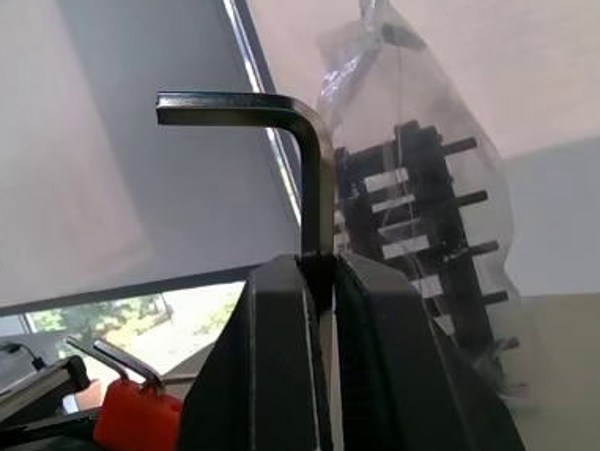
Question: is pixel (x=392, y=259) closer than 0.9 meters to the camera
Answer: Yes

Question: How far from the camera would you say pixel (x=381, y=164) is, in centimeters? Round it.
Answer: Somewhere near 48 centimeters.

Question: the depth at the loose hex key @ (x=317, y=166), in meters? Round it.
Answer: The loose hex key @ (x=317, y=166) sits about 0.11 meters away.

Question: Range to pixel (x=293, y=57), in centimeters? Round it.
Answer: Close to 98 centimeters.

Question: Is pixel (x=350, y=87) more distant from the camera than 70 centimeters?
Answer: No

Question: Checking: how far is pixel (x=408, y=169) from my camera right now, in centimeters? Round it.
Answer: About 47 centimeters from the camera.

